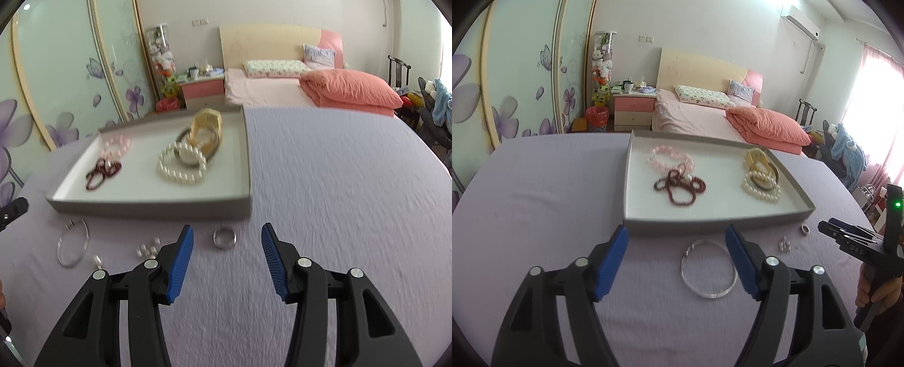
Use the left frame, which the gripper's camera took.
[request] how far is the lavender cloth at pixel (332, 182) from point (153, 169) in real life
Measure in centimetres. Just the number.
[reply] 24.1
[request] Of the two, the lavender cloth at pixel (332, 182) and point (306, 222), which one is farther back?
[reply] lavender cloth at pixel (332, 182)
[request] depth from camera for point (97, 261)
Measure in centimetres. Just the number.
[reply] 14.5
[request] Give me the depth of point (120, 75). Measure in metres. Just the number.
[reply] 1.219
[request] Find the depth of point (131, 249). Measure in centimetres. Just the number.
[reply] 16.6
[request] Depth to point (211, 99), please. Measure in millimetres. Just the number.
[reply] 1796
